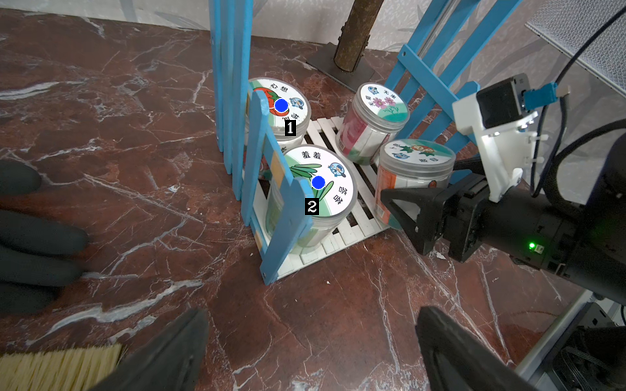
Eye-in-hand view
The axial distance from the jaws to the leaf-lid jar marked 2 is 12.6 cm.
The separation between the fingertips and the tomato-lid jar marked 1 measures 21.1 cm.
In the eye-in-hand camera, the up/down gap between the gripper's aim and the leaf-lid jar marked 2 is 0.4 cm up.
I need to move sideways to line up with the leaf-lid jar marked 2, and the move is 0.7 cm right.
